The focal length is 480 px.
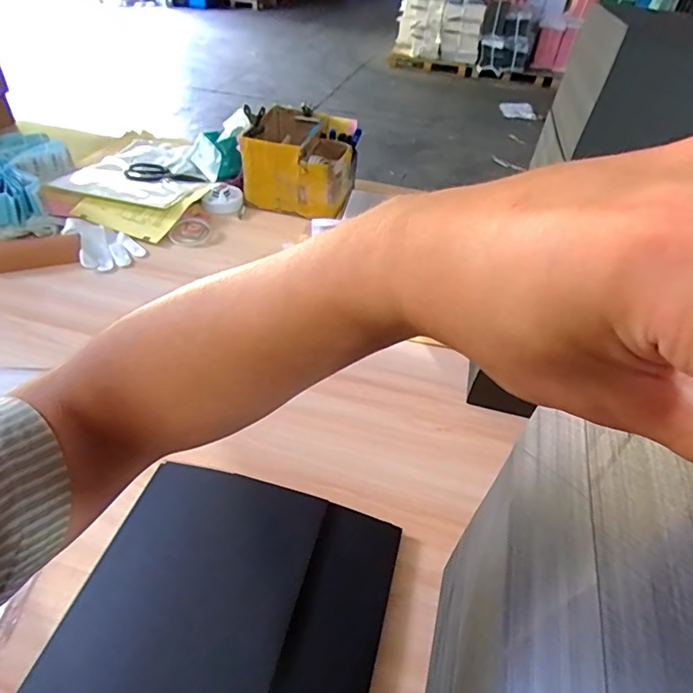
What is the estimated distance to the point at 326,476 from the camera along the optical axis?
0.605m

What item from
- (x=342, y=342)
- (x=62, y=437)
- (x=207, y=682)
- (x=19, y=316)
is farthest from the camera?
(x=19, y=316)

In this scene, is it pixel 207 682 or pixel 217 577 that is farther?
pixel 217 577

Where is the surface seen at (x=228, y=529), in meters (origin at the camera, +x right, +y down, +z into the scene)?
(-0.126, 0.194, 0.514)

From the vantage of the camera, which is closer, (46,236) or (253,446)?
(253,446)

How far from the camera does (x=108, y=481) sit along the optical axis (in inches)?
10.46

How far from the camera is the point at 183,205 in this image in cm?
99.8

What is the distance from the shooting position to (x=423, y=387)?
2.356 feet

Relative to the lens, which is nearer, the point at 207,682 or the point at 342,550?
the point at 207,682

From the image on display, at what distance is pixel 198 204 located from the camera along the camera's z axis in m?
1.019

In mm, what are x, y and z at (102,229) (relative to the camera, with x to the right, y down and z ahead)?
(-468, -225, 928)

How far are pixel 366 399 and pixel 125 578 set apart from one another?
360 millimetres

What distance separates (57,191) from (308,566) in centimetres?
88.9

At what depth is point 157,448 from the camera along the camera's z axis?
27.1 centimetres

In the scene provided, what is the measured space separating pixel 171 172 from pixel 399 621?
1.025 metres

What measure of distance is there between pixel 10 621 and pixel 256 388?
447 millimetres

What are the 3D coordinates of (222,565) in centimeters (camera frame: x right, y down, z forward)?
(-12.5, 22.1, 49.0)

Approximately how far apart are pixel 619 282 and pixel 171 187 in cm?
116.1

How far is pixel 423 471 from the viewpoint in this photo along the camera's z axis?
62.7 centimetres

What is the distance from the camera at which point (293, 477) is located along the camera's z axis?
0.602m

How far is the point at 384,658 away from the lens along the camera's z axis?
45.9 cm

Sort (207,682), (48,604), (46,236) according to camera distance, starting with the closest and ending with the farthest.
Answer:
(207,682) < (48,604) < (46,236)

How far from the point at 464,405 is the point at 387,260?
0.583 metres
